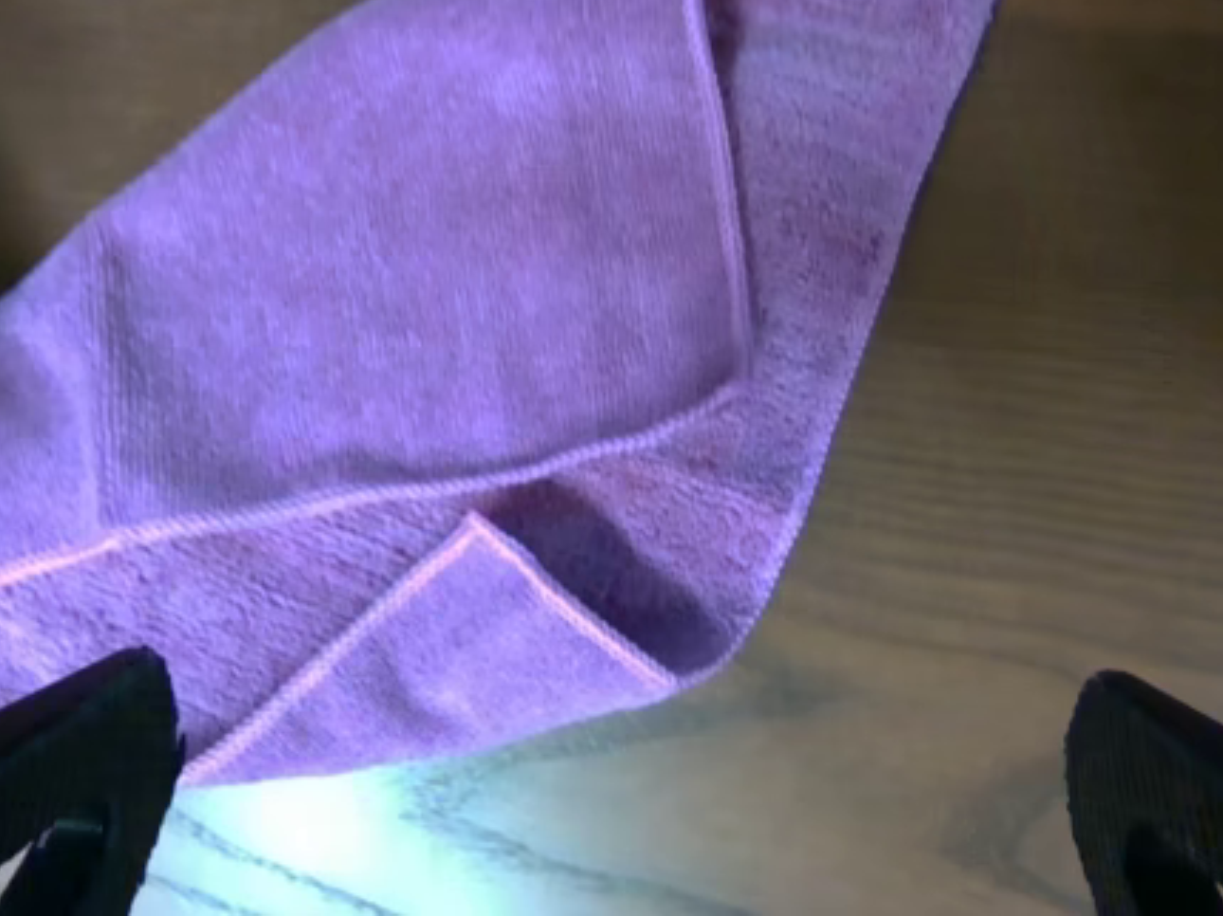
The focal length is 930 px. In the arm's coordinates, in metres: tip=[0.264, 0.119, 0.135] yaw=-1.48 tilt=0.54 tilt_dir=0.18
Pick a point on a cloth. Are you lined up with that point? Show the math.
Cloth: pixel (371, 436)
Where the gripper would land: (649, 595)
Error right in the picture ≈ -0.072 m
Error up in the picture ≈ 0.040 m
Picture right, in the arm's axes = (cos(yaw), sin(yaw)) = (cos(-1.48), sin(-1.48)) = (0.091, -0.996)
Picture up, in the arm's axes = (-sin(yaw), cos(yaw)) = (0.996, 0.091)
Move = error right × picture right + error up × picture up = -0.072 × (0.091, -0.996) + 0.040 × (0.996, 0.091) = (0.033, 0.075) m
Target = tip + move = (0.264, 0.119) + (0.033, 0.075) = (0.297, 0.194) m
Distance to move = √(0.033² + 0.075²) = 0.082 m
Lined up (within 0.02 m)? 0.082 ≥ 0.02, so no
